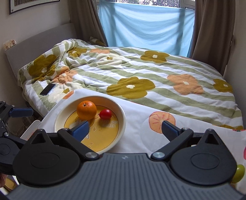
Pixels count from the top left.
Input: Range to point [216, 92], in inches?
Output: 25.9in.
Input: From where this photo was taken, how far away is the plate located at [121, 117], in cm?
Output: 29.5cm.
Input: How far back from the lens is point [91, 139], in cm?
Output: 26.8cm.
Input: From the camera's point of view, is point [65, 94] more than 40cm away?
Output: Yes.
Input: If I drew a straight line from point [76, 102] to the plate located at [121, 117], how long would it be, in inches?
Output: 6.1in.
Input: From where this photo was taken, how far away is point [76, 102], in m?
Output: 0.338m.
